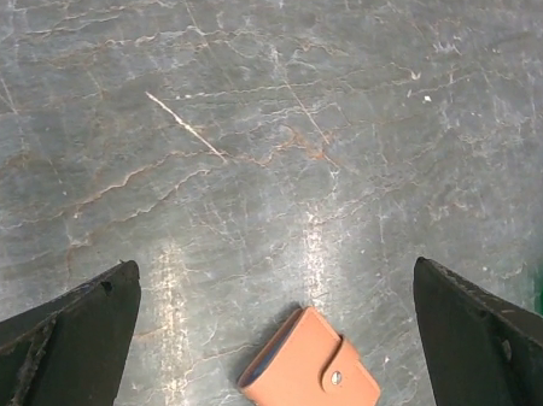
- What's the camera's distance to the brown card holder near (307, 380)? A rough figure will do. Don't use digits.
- thirty-four centimetres
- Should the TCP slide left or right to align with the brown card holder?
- right
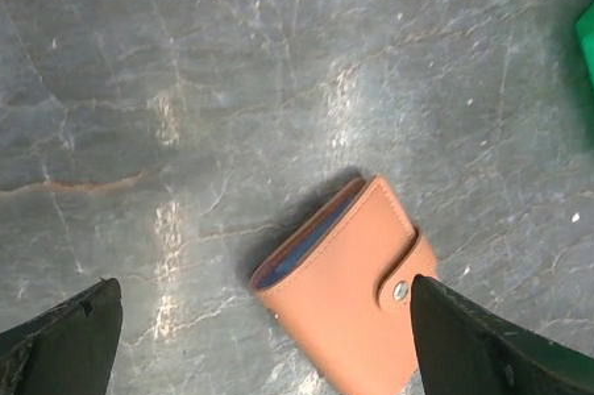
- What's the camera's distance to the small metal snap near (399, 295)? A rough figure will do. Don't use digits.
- twenty-five centimetres
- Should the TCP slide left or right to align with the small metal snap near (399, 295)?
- right
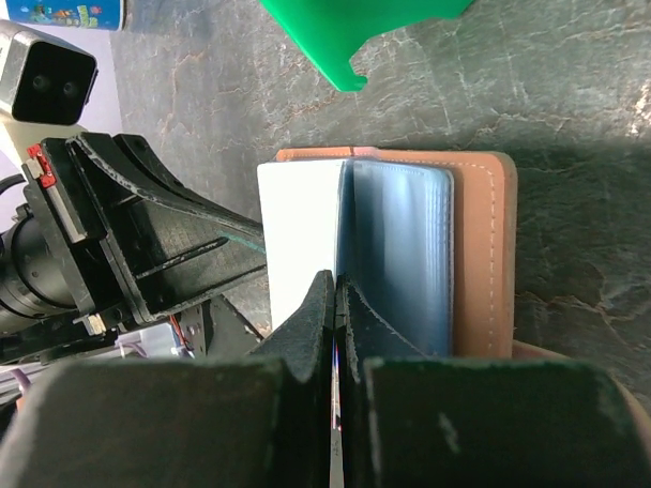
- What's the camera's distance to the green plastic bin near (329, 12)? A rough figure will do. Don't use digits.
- nine centimetres
